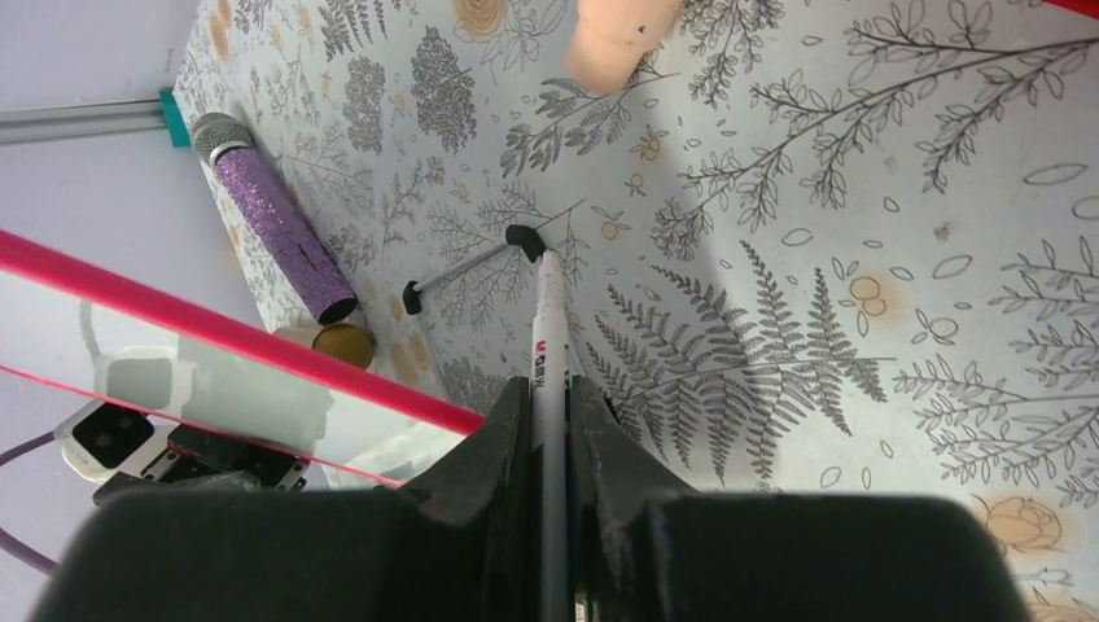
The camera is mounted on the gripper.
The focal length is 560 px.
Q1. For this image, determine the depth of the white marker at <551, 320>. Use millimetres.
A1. 150 mm

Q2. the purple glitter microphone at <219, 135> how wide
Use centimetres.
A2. 4.1 cm

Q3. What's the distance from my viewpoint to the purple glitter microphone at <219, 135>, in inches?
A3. 19.8 in

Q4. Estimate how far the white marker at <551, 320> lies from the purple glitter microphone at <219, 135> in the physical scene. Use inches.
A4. 19.4 in

